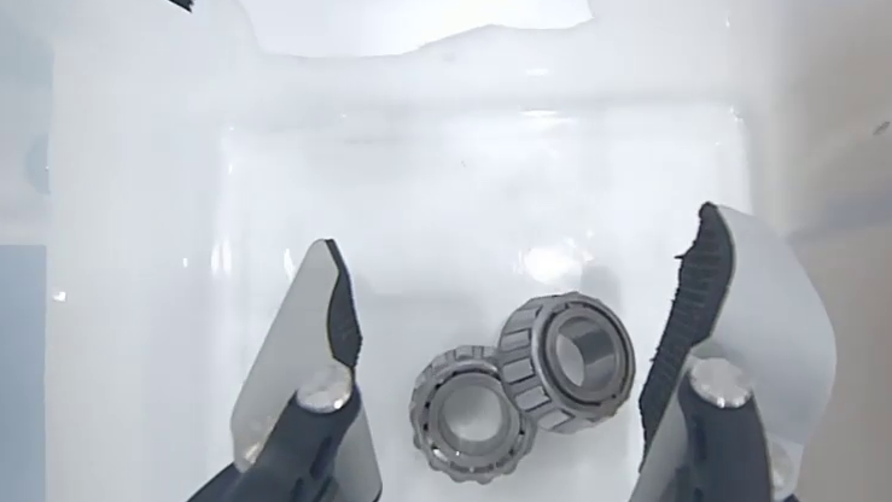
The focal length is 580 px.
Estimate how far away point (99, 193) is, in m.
0.18
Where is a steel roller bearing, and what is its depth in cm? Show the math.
Pixel: (563, 354)
Edge pixels: (537, 297), (594, 423)
Apparent size = sqrt((594 - 537)**2 + (423 - 297)**2) = 138 px
Actual size ~ 3.5 cm
Depth = focal length * actual size / apparent size = 580 * 3.5 / 138 = 14.7 cm
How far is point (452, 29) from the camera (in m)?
0.14
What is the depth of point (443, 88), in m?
0.17
